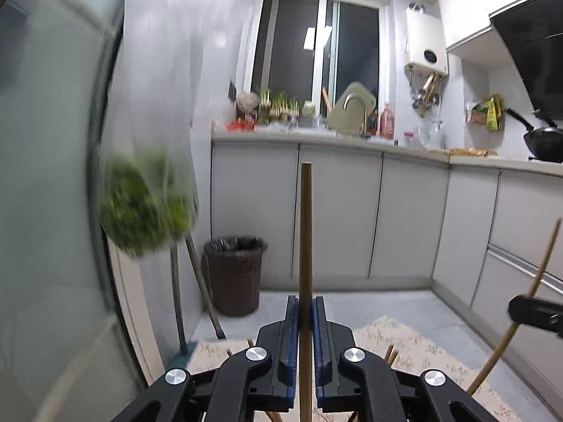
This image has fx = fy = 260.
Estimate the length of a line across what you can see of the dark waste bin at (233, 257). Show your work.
Physical size ≈ 36.2 cm
Edges: (235, 236), (235, 316)
Apparent size = 316 - 236 = 80 px
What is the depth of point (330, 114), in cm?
145.1
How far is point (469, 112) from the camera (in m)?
1.314
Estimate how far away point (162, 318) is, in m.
0.636
